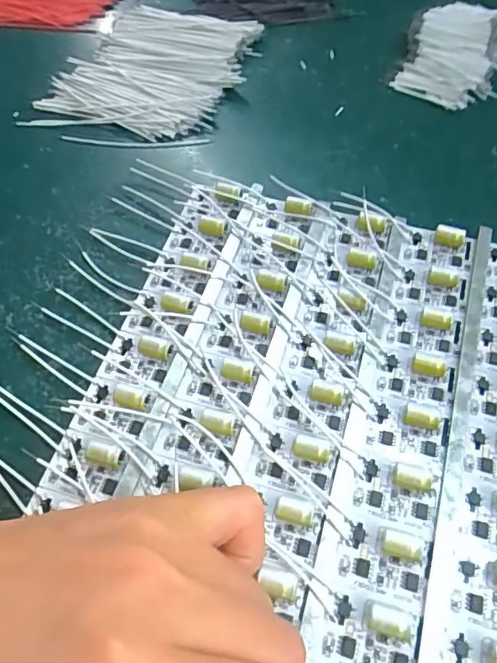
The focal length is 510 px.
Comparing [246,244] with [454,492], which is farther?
[246,244]

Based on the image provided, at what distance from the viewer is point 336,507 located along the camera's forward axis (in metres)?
0.173

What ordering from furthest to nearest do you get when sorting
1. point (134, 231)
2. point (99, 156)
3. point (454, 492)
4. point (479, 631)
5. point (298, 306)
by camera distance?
point (99, 156) > point (134, 231) > point (298, 306) > point (454, 492) > point (479, 631)

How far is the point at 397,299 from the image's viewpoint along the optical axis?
0.218 meters

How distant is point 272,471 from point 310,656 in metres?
0.057

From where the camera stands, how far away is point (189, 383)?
0.663ft

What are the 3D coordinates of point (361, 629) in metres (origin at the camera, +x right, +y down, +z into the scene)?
(0.034, 0.091, 0.154)

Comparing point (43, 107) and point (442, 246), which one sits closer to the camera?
point (442, 246)

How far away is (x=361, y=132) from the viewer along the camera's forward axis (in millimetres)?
276

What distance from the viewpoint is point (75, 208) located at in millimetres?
256

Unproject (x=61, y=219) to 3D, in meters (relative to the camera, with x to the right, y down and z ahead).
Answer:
(-0.091, -0.054, 0.252)

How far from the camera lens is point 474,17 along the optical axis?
1.022 feet

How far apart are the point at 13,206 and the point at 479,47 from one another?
0.910 ft

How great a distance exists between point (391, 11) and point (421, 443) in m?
0.300

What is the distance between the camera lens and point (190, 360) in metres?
0.205

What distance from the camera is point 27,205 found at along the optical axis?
0.259m

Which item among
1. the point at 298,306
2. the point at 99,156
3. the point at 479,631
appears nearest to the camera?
the point at 479,631

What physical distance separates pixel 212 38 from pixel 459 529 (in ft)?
0.988

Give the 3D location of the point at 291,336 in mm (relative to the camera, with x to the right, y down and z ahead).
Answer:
(18, 2, 211)

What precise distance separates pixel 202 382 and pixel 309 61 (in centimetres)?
22.7

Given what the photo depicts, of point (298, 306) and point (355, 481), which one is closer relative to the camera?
point (355, 481)

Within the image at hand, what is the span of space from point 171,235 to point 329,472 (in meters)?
0.131

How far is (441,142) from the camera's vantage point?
0.271 meters
